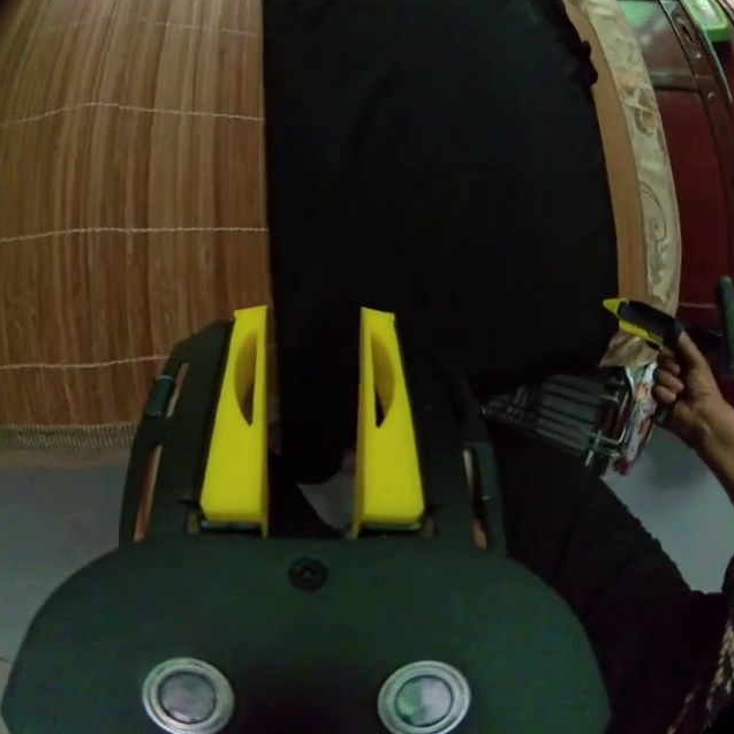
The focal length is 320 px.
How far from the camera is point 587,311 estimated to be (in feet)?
0.71

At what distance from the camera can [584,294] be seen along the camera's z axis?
0.21 m

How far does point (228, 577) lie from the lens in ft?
0.15

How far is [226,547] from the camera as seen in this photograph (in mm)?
49

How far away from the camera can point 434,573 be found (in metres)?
0.05

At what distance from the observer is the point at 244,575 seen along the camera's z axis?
0.05m

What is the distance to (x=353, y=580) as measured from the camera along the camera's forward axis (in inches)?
1.98

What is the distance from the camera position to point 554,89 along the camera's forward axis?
0.537 feet
